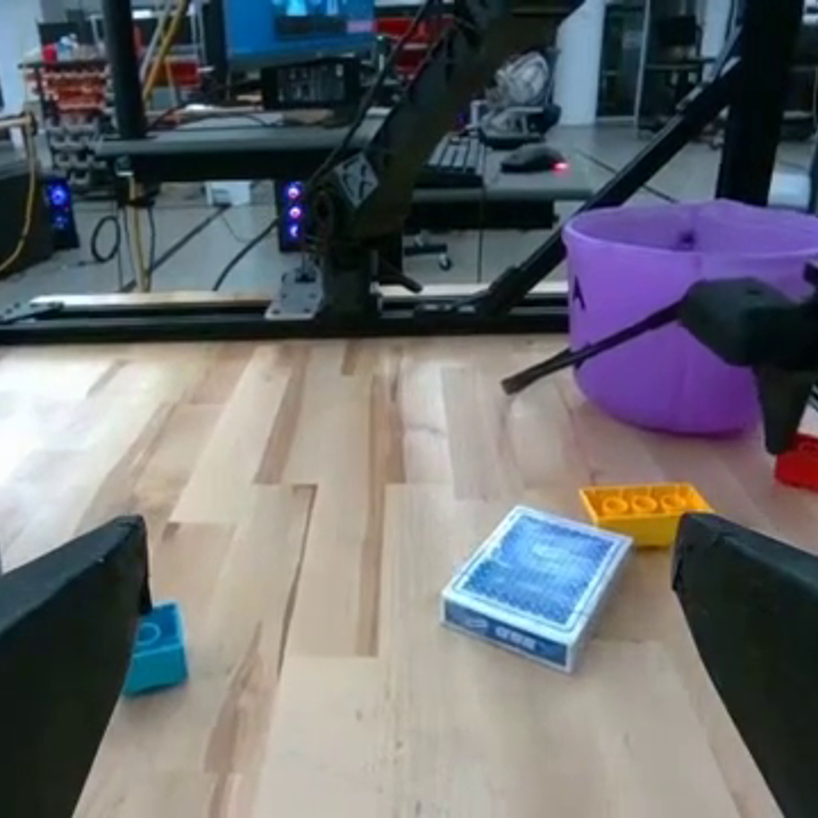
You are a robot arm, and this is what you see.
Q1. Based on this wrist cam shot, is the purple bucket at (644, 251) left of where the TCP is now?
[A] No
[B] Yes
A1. A

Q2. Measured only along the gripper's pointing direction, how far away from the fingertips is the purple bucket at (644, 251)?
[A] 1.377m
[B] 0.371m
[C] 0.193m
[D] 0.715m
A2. B

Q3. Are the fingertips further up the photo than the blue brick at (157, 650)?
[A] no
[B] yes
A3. B

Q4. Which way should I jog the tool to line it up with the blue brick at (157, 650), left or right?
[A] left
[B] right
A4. A

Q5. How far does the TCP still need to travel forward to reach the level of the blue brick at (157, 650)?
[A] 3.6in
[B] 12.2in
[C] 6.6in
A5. C

